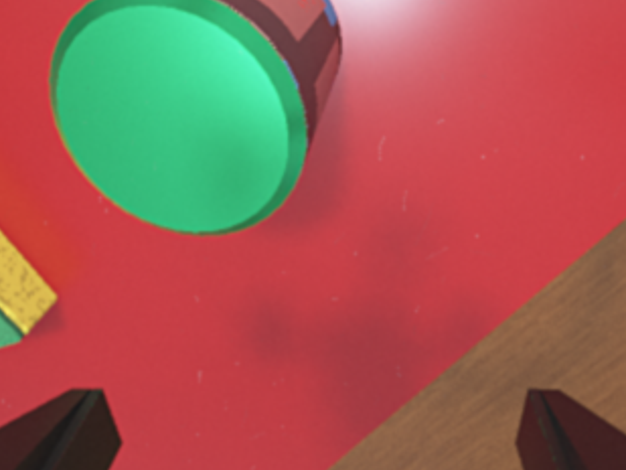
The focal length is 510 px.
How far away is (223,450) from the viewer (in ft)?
1.31

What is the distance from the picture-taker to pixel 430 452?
1293 mm

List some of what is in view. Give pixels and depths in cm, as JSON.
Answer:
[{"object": "can", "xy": [197, 92], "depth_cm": 13.1}]

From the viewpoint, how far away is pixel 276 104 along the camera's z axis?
0.425 feet

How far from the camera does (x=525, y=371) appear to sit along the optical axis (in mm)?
1110

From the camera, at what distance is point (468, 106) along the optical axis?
242 millimetres

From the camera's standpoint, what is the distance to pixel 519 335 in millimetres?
1060

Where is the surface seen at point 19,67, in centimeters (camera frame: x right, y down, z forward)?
(-13.6, -7.8, 26.6)

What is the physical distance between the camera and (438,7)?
8.80 inches

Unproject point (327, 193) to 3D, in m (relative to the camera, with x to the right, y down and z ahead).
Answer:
(0.010, -0.021, 0.276)

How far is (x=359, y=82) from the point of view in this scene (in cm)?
24.4
